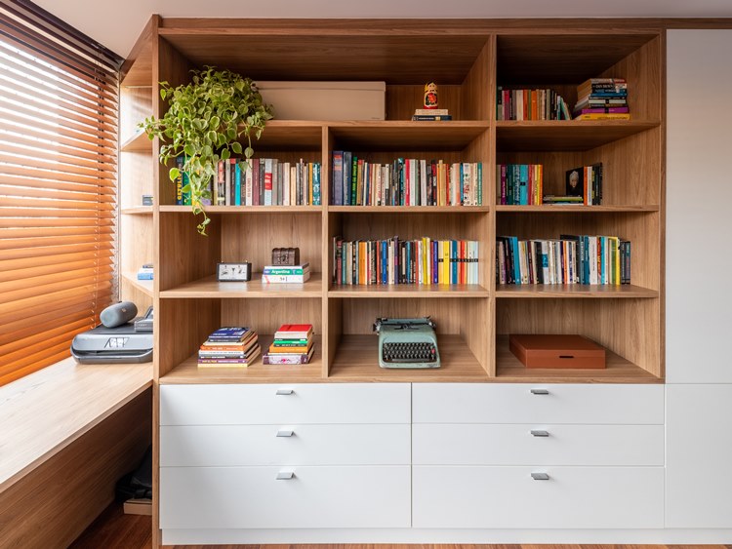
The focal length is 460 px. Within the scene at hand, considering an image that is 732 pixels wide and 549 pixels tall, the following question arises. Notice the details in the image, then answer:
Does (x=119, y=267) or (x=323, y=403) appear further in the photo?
(x=119, y=267)

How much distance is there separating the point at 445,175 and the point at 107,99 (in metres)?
1.86

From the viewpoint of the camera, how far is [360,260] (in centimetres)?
219

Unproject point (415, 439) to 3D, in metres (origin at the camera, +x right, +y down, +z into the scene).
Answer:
(0.21, 0.69, 1.93)

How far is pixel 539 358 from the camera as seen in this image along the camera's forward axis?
2.02 meters

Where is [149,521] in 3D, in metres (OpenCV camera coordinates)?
(-1.01, 1.15, 2.14)

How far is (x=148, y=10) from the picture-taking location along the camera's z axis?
1858mm

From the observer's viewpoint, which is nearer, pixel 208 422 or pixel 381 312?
pixel 208 422

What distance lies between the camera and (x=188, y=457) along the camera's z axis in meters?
1.91

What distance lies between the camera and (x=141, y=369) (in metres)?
2.08

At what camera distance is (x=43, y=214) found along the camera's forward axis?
202 cm

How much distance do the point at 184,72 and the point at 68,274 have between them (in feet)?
3.65

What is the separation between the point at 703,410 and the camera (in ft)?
6.31

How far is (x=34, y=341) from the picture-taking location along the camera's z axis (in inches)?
79.4

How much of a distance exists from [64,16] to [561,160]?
2.42 m

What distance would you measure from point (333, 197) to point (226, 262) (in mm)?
745

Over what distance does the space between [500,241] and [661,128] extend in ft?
2.57

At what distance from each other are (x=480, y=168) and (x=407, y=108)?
622 millimetres

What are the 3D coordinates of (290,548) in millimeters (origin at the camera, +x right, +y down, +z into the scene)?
(-320, 1162, 1943)

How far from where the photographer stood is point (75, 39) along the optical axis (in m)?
2.20

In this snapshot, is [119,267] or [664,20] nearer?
[664,20]
